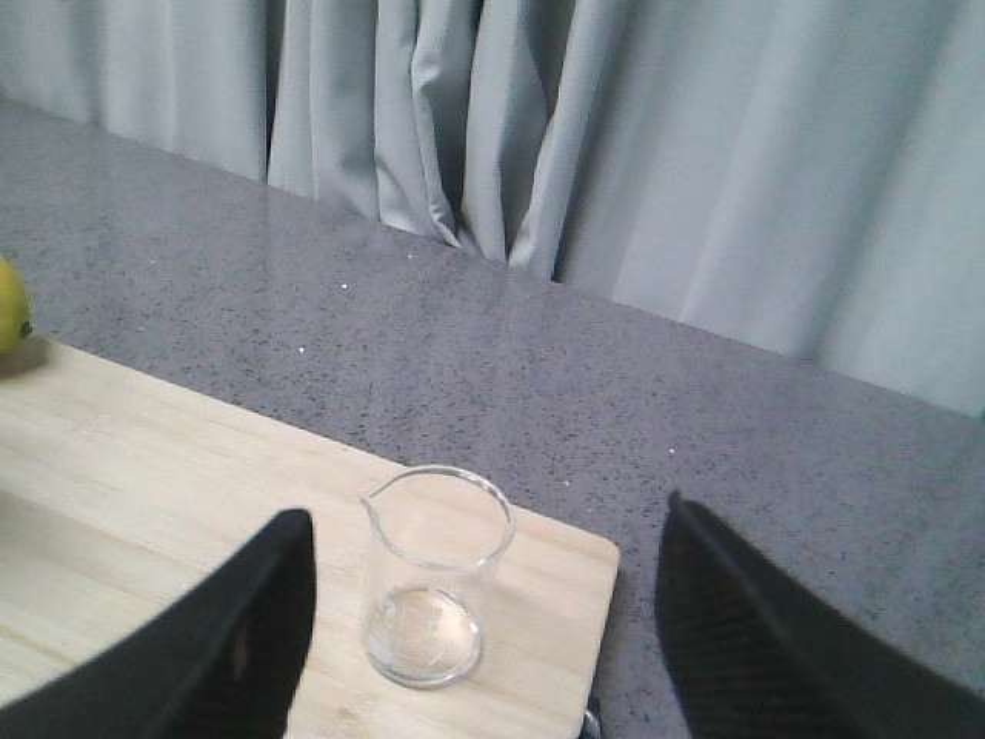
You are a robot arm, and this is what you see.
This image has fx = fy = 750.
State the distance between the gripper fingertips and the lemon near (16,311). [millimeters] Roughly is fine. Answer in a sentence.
The lemon near (16,311) sits 326 millimetres from the gripper's fingertips.

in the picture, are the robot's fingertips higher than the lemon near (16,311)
No.

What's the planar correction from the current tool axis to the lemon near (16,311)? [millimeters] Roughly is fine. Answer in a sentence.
In the gripper's frame, pointing the fingers straight at the lemon near (16,311) calls for a shift of 219 millimetres to the left and 35 millimetres down.

